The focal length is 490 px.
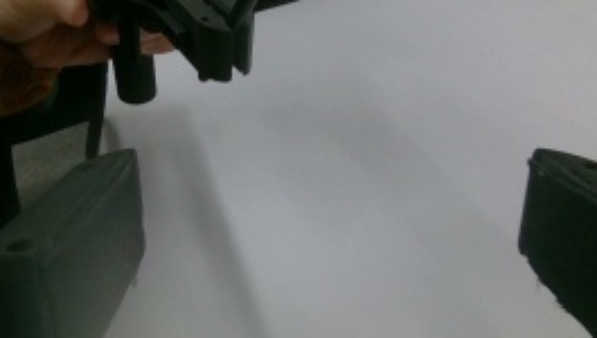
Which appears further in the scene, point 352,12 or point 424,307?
point 352,12

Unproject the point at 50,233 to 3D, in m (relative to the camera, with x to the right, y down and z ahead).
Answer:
(-0.033, 0.009, 0.065)

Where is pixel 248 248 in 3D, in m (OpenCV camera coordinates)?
(-0.028, 0.045, 0.278)

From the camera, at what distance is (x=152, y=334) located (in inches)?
9.74

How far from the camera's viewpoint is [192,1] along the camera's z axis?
0.604 feet

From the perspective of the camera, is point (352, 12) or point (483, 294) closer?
point (483, 294)

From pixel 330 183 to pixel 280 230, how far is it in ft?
0.150

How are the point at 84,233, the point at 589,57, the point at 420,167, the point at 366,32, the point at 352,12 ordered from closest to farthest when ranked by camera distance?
the point at 84,233
the point at 420,167
the point at 589,57
the point at 366,32
the point at 352,12

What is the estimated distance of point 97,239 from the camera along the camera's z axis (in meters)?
0.075

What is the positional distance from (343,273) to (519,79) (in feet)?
0.666

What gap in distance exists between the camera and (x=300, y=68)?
419 mm

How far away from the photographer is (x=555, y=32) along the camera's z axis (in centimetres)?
38.8

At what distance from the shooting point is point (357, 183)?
0.986 ft

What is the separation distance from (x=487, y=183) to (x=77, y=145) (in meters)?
1.638

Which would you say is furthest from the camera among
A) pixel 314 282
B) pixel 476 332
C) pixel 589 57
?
pixel 589 57

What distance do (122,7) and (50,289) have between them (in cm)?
16.5

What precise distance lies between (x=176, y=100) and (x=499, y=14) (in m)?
0.292

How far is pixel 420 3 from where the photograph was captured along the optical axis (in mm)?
475

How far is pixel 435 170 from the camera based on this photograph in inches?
11.69

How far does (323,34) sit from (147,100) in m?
0.217

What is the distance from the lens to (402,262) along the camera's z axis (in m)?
0.252

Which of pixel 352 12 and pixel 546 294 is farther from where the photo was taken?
pixel 352 12

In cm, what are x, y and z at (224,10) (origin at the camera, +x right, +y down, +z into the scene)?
(-2.8, -6.1, 18.4)
